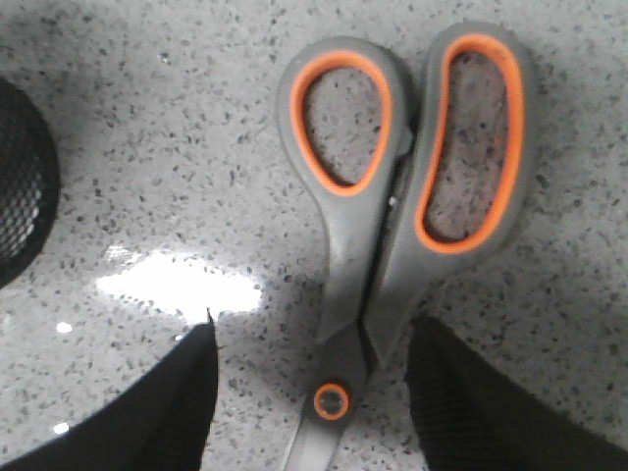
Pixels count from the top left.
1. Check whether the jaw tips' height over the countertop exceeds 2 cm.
Yes.
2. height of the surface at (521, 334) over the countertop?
0.0 cm.
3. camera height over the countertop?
15.6 cm.
